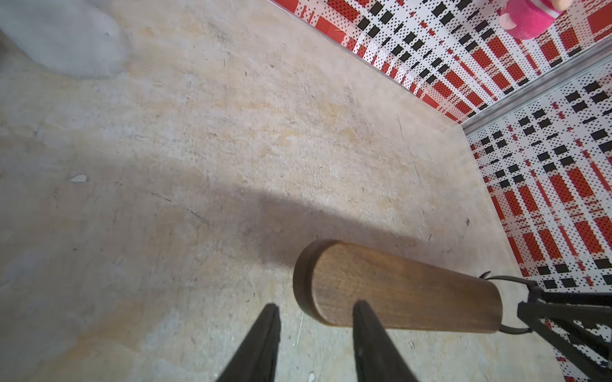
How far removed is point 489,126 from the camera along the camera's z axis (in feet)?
2.281

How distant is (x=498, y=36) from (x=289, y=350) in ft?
2.298

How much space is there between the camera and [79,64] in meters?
0.167

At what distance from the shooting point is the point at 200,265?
180 mm

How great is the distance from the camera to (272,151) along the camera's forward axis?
0.255 m

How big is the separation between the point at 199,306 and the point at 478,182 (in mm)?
683

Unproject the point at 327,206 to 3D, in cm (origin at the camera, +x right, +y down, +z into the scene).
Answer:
(2.6, 1.7, 27.2)

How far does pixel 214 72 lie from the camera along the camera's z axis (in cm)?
25.0

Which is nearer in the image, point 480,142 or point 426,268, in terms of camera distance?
point 426,268

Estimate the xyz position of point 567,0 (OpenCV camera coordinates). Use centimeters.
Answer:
(38.1, -26.1, 31.0)

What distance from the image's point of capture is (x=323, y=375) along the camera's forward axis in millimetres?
201

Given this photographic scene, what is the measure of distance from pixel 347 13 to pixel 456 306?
48.8 centimetres

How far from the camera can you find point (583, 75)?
1.762ft

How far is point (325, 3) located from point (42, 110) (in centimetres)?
43.8

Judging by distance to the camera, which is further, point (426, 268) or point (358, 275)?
point (426, 268)

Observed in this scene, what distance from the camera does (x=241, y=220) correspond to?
0.210m

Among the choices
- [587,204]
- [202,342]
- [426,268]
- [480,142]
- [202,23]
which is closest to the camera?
[202,342]

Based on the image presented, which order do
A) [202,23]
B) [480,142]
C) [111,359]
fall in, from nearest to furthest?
[111,359]
[202,23]
[480,142]

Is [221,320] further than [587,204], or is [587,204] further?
[587,204]

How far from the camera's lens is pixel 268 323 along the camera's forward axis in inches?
3.20

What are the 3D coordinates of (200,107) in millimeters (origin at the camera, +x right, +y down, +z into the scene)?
(-102, -77, 227)

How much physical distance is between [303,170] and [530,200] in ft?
2.286

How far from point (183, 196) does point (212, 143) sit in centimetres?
5.6
